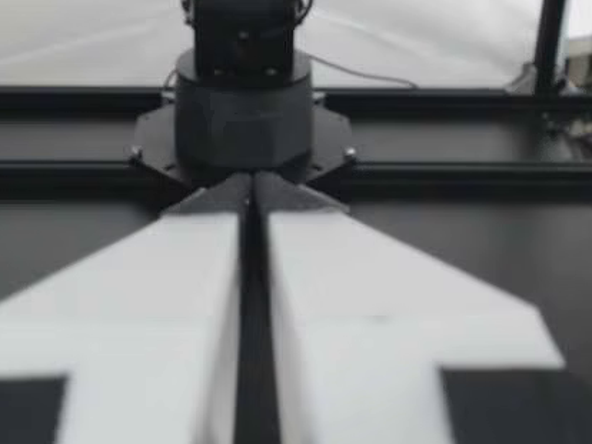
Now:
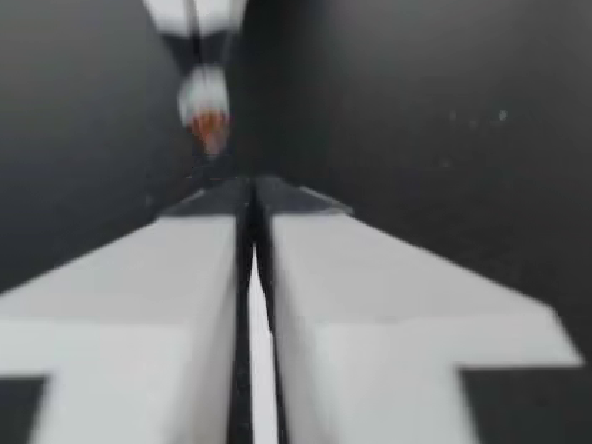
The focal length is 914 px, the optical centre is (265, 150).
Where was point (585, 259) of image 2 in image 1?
out of view
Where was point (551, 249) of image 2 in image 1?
out of view
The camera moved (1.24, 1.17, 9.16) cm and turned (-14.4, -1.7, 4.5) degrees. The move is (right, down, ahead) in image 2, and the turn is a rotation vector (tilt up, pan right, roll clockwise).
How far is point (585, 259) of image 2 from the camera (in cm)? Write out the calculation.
In image 1: out of view, so can't triangulate
Depth ~ 40.6 cm
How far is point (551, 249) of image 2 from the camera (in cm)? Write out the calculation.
In image 1: out of view, so can't triangulate
Depth ~ 41.2 cm
